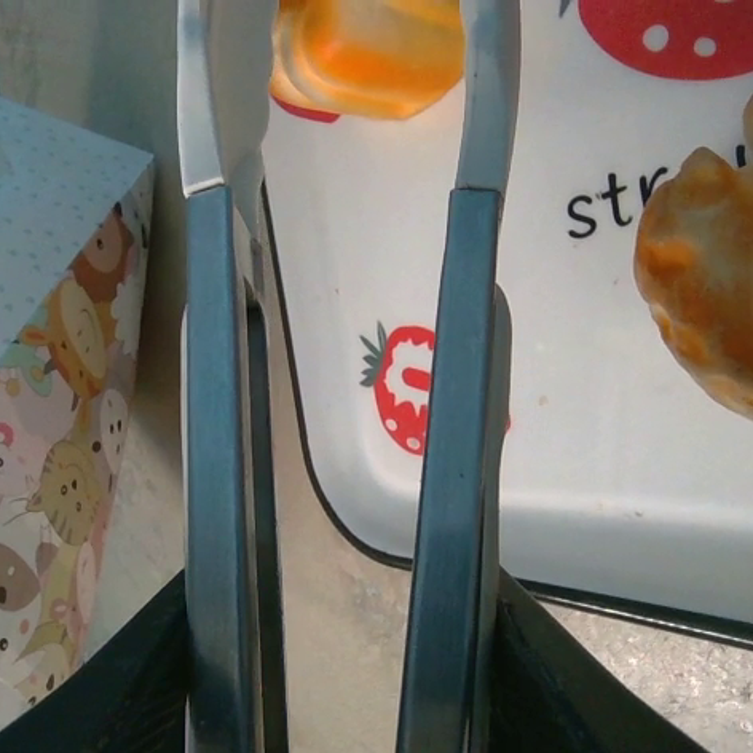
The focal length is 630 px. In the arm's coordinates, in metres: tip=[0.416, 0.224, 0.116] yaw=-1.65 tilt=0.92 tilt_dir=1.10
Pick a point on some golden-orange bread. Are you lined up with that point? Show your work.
Golden-orange bread: at (737, 264)
Going straight down, the gripper lands at: (341, 592)
Error right in the image ≈ 0.029 m
Error up in the image ≈ 0.048 m
Image right, in the arm's axes = (cos(yaw), sin(yaw)) = (cos(-1.65), sin(-1.65)) = (-0.079, -0.997)
Image up, in the arm's axes = (-sin(yaw), cos(yaw)) = (0.997, -0.079)
Move = error right × image right + error up × image up = 0.029 × (-0.079, -0.997) + 0.048 × (0.997, -0.079) = (0.046, -0.033) m
Target = tip + move = (0.416, 0.224) + (0.046, -0.033) = (0.462, 0.191) m
Distance to move = √(0.046² + (-0.033)²) = 0.057 m
Lined up (within 0.02 m)? 0.057 ≥ 0.02, so no
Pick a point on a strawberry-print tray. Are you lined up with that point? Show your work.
Strawberry-print tray: at (645, 495)
Going straight down, the gripper lands at: (341, 592)
Error right in the image ≈ -0.002 m
Error up in the image ≈ -0.010 m (as if seen from straight overhead; perspective puts the point's pixel above the landing spot)
Image right, in the arm's axes = (cos(yaw), sin(yaw)) = (cos(-1.65), sin(-1.65)) = (-0.079, -0.997)
Image up, in the arm's axes = (-sin(yaw), cos(yaw)) = (0.997, -0.079)
Move = error right × image right + error up × image up = -0.002 × (-0.079, -0.997) + (-0.010) × (0.997, -0.079) = (-0.010, 0.003) m
Target = tip + move = (0.416, 0.224) + (-0.010, 0.003) = (0.406, 0.227) m
Distance to move = √((-0.010)² + 0.003²) = 0.010 m
Lined up (within 0.02 m)? 0.010 < 0.02, so yes
